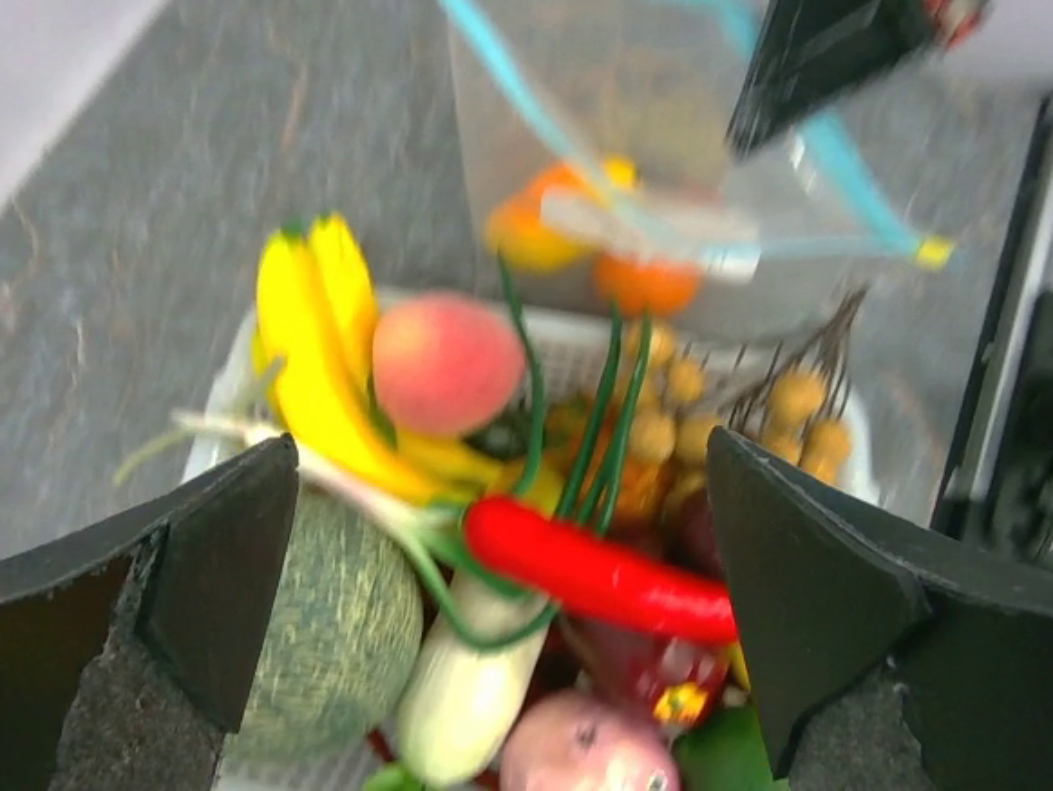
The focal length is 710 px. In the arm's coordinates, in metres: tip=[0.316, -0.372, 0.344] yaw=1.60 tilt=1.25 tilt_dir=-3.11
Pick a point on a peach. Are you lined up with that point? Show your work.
Peach: at (444, 362)
Where the gripper would land, going straight down: (511, 537)
Gap right in the picture ≈ -0.032 m
Gap up in the picture ≈ 0.081 m
Picture right, in the arm's axes = (cos(yaw), sin(yaw)) = (cos(1.60), sin(1.60)) = (-0.029, 1.000)
Picture up, in the arm's axes = (-sin(yaw), cos(yaw)) = (-1.000, -0.029)
Move = gap right × picture right + gap up × picture up = -0.032 × (-0.029, 1.000) + 0.081 × (-1.000, -0.029) = (-0.080, -0.034) m
Goal = tip + move = (0.316, -0.372) + (-0.080, -0.034) = (0.236, -0.406) m
Length of the move = √((-0.080)² + (-0.034)²) = 0.087 m
Lined up (within 0.02 m)? 0.087 ≥ 0.02, so no
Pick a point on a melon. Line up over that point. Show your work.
Melon: at (326, 601)
Where the gripper would land, going straight down: (511, 537)
Gap right in the picture ≈ -0.076 m
Gap up in the picture ≈ -0.026 m
Picture right, in the arm's axes = (cos(yaw), sin(yaw)) = (cos(1.60), sin(1.60)) = (-0.029, 1.000)
Picture up, in the arm's axes = (-sin(yaw), cos(yaw)) = (-1.000, -0.029)
Move = gap right × picture right + gap up × picture up = -0.076 × (-0.029, 1.000) + (-0.026) × (-1.000, -0.029) = (0.028, -0.075) m
Goal = tip + move = (0.316, -0.372) + (0.028, -0.075) = (0.344, -0.447) m
Length of the move = √(0.028² + (-0.075)²) = 0.080 m
Lined up before moving (within 0.02 m)? 0.080 ≥ 0.02, so no
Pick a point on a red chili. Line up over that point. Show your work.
Red chili: at (597, 574)
Where the gripper would land, going straight down: (511, 537)
Gap right in the picture ≈ 0.034 m
Gap up in the picture ≈ -0.016 m
Picture right, in the arm's axes = (cos(yaw), sin(yaw)) = (cos(1.60), sin(1.60)) = (-0.029, 1.000)
Picture up, in the arm's axes = (-sin(yaw), cos(yaw)) = (-1.000, -0.029)
Move = gap right × picture right + gap up × picture up = 0.034 × (-0.029, 1.000) + (-0.016) × (-1.000, -0.029) = (0.015, 0.034) m
Goal = tip + move = (0.316, -0.372) + (0.015, 0.034) = (0.331, -0.338) m
Length of the move = √(0.015² + 0.034²) = 0.037 m
Lined up before moving (within 0.02 m)? 0.037 ≥ 0.02, so no
